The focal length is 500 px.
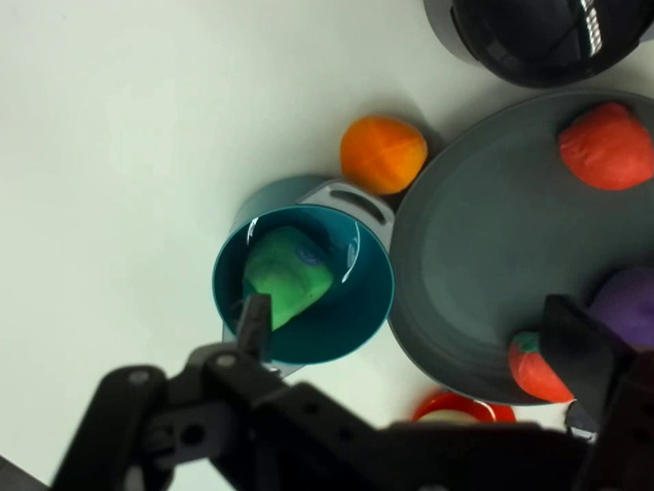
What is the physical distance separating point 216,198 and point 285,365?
5.35 inches

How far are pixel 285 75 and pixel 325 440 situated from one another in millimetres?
302

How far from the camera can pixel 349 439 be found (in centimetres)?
8.4

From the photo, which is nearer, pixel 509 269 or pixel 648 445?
pixel 648 445

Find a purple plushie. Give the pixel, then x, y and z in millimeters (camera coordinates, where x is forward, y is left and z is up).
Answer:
(653, 309), at (363, -231, -46)

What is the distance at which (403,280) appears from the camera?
39.0 cm

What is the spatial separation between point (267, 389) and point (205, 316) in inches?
13.06

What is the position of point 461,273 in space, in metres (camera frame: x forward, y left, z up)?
(0.404, -0.107, -0.023)

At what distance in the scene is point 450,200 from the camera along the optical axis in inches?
14.85

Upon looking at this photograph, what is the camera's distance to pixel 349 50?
34.0 centimetres

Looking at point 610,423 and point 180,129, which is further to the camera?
point 180,129

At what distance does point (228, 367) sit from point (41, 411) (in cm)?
43.0

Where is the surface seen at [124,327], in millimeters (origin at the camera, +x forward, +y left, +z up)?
(418, 172, -70)

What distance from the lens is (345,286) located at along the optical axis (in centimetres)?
39.8

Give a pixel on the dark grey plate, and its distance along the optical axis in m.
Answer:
[517, 225], 0.391 m

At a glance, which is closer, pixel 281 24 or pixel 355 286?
pixel 281 24

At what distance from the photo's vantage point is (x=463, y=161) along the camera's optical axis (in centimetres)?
36.2

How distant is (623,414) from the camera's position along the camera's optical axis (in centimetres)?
9.2

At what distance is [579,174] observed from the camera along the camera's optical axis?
34.7 centimetres

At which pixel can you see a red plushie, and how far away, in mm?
[609,146], 325 mm
